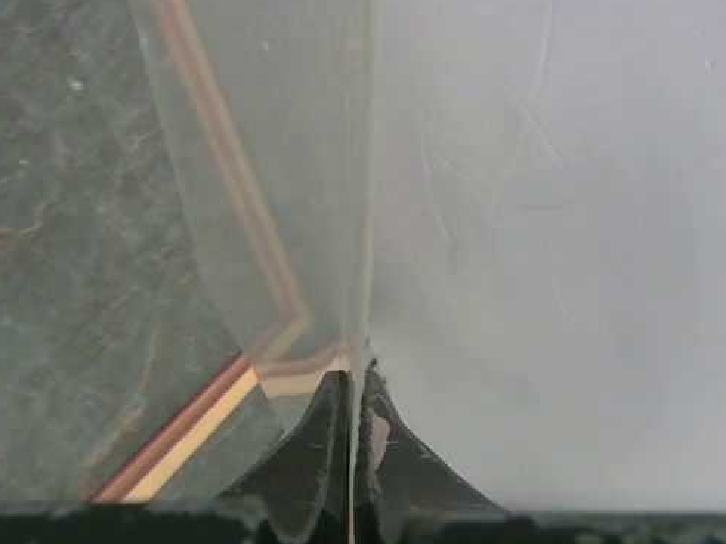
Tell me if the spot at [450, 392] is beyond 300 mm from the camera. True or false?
True
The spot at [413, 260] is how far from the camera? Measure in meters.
0.636 m
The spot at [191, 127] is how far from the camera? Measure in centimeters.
49.1 cm
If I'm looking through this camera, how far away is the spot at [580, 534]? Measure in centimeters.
3.2 cm
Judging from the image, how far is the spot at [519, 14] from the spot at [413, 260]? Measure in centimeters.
24.6 cm
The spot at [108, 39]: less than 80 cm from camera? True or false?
True
